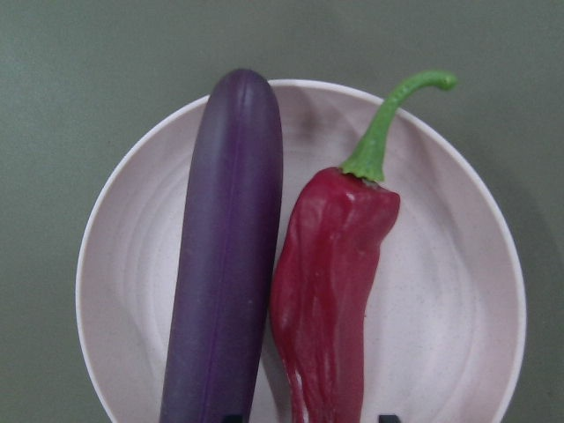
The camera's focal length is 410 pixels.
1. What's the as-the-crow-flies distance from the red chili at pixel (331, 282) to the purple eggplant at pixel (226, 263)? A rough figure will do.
roughly 4 centimeters
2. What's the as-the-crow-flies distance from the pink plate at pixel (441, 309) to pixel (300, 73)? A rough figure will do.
roughly 14 centimeters
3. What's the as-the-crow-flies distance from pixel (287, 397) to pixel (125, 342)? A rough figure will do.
roughly 9 centimeters
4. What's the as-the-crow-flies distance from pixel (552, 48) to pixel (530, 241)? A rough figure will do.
roughly 9 centimeters
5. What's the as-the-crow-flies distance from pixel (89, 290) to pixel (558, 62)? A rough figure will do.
roughly 25 centimeters
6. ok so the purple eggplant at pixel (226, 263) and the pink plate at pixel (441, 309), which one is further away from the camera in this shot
Farther: the pink plate
